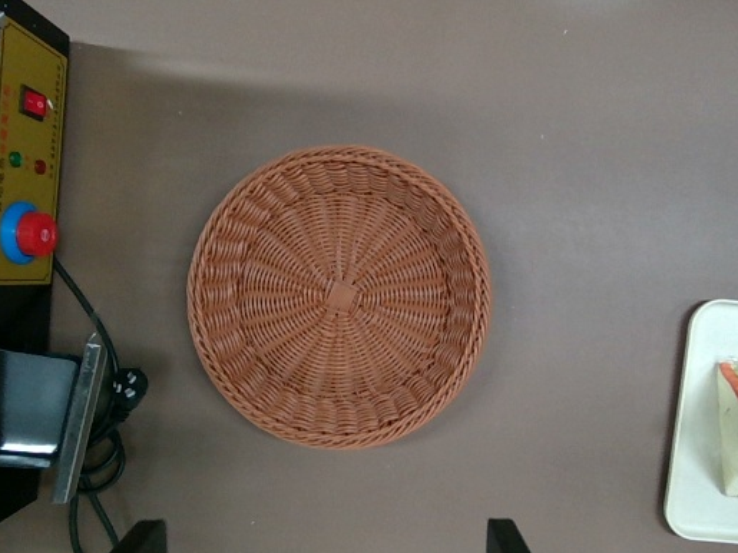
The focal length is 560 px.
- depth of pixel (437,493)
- 585 millimeters
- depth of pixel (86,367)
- 522 millimeters
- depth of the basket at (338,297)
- 575 millimeters
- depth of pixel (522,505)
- 582 millimeters
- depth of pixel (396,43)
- 593 millimeters
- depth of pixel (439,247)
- 568 millimeters
